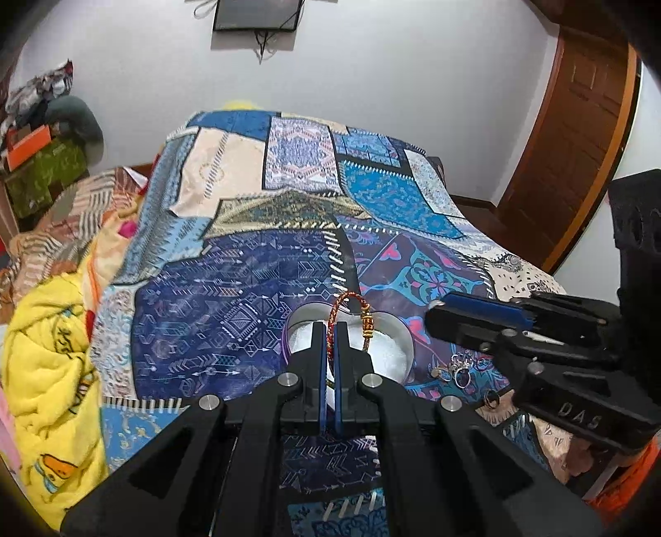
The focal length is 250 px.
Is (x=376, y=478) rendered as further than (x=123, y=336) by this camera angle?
No

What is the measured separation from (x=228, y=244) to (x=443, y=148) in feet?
5.734

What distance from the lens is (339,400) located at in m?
0.073

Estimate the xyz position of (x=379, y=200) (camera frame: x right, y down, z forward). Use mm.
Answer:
(103, -142, 534)

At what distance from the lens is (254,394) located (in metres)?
0.073

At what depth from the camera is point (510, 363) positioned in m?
0.078

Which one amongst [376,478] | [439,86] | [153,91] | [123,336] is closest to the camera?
[376,478]

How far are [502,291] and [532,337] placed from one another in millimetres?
253

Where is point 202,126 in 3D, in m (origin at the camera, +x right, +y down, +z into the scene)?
(-0.304, -0.329, 0.475)

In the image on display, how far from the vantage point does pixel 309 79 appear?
1.056m

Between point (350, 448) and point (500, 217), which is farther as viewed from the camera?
point (500, 217)

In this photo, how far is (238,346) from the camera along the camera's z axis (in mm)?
179

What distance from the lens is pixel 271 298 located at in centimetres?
21.8

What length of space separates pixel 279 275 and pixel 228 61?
4.238 ft

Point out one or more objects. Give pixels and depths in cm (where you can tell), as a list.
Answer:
- patchwork bedspread (231, 298): 20.7 cm
- yellow blanket (50, 351)
- red-and-gold cord bracelet (345, 308)
- purple heart-shaped box (393, 347): 19.3 cm
- wooden door (578, 124)

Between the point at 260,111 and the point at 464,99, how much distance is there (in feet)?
4.660

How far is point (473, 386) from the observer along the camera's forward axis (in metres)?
0.204

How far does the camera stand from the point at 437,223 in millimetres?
533
